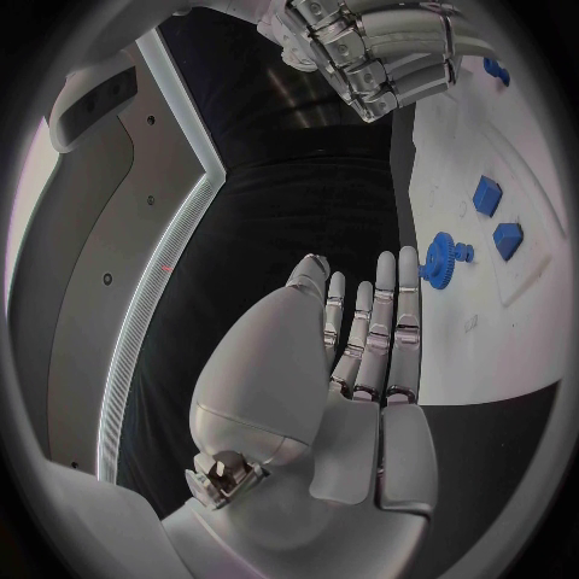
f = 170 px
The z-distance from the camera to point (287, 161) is 119 cm.
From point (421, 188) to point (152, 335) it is 153 cm.
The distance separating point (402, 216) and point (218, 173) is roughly 175 cm.
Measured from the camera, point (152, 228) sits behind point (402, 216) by 63 cm.
